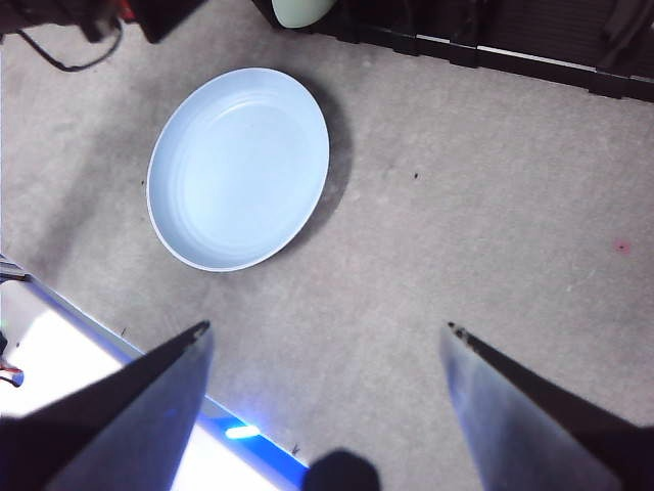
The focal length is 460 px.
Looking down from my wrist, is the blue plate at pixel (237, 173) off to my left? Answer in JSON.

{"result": true}

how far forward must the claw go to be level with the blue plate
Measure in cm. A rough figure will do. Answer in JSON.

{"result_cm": 34}

